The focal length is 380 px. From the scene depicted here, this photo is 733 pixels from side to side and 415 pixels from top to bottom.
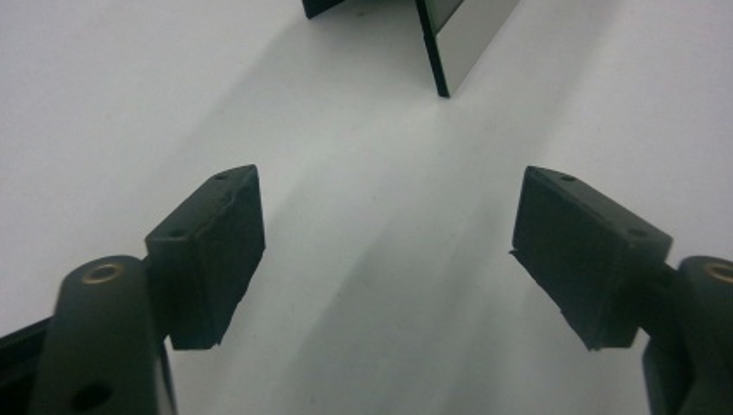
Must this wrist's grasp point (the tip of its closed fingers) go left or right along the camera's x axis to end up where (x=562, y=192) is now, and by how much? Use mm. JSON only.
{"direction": "right", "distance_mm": 41}

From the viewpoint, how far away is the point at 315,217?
0.141 metres

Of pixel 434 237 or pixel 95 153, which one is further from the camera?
pixel 95 153

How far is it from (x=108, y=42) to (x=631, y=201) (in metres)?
0.278

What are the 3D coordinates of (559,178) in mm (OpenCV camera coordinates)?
(48, -7, 94)

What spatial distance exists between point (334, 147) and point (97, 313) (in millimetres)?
108

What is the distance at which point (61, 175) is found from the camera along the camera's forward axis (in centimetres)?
17.3

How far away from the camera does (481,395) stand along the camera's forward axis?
105 millimetres

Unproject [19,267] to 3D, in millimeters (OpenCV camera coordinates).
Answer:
(-141, 24, 152)

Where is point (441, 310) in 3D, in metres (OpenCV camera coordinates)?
(0.024, 0.032, 0.118)

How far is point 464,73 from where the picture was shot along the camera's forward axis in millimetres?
161

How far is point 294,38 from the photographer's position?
19.3 cm

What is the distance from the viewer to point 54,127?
0.191 meters

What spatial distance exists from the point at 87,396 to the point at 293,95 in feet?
0.479

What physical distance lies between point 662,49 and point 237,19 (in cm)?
20.6

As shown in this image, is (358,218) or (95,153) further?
(95,153)

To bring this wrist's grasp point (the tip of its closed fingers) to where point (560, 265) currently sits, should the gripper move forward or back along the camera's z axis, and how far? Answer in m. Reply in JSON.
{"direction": "back", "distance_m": 0.021}

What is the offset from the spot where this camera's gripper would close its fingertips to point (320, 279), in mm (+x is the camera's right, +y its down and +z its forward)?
(-21, 29, 21)

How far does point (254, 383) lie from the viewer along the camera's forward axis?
116 millimetres

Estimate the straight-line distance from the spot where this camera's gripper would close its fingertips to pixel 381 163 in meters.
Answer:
0.042

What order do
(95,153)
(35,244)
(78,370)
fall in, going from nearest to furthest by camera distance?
1. (78,370)
2. (35,244)
3. (95,153)

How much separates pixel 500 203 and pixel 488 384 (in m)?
0.059

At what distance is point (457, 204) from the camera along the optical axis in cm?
13.4

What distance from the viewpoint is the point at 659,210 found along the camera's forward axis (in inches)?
4.80

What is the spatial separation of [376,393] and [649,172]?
117mm

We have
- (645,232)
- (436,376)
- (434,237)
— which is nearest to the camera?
(645,232)

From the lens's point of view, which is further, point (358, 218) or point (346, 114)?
point (346, 114)
